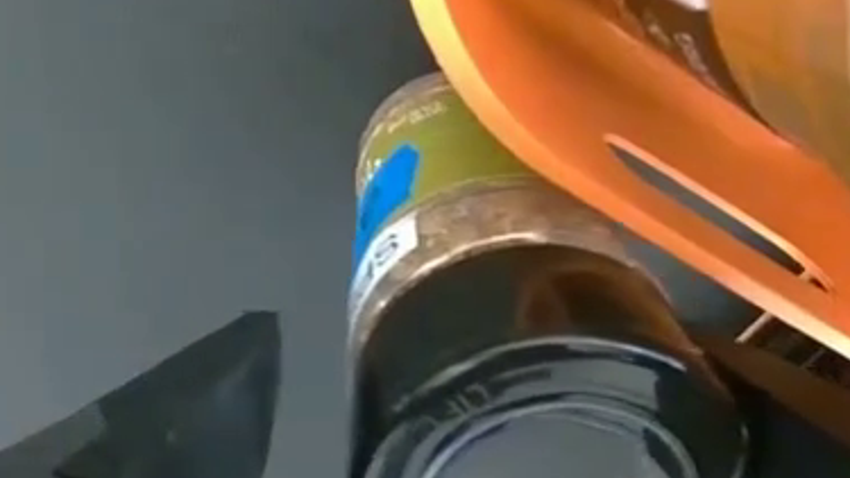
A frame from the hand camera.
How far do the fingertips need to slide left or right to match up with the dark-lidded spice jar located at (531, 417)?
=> Right 0.002 m.
